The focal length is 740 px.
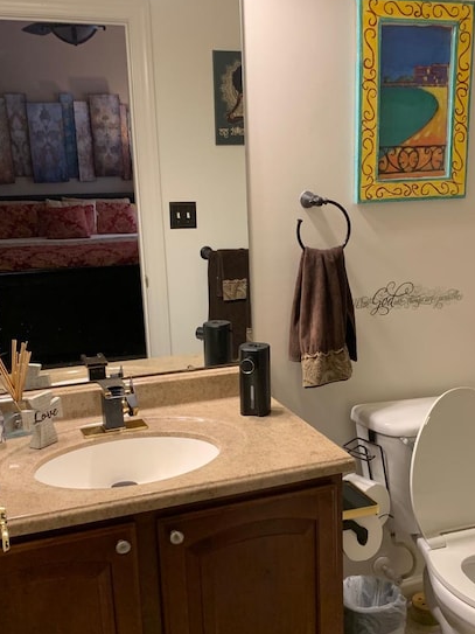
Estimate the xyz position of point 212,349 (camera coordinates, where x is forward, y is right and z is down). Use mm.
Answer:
(2164, -70, 96)

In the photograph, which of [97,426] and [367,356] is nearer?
[97,426]

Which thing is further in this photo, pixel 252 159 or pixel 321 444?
pixel 252 159

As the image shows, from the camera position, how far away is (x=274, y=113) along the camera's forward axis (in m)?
2.13

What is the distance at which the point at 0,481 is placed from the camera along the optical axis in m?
1.65

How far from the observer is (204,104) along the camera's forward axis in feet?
6.77

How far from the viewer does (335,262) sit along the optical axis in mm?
2171

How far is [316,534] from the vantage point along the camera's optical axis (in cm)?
175

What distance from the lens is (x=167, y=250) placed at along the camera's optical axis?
6.89ft

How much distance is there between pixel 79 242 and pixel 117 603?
0.93 meters

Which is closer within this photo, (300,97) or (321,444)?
(321,444)

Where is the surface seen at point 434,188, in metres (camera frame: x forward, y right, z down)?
(2.31, 0.62, -0.40)

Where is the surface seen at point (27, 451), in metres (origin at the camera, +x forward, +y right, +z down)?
(1.83, -0.51, 0.33)

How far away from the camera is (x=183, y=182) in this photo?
82.0 inches

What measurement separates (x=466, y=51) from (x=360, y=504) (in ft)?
4.56

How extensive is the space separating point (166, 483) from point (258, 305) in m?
0.75

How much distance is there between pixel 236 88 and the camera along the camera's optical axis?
6.81 feet

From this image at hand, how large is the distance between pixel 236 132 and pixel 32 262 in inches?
25.7

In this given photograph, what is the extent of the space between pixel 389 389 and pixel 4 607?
1.37 meters

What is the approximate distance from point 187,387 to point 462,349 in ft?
3.17

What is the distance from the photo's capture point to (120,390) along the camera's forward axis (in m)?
1.99
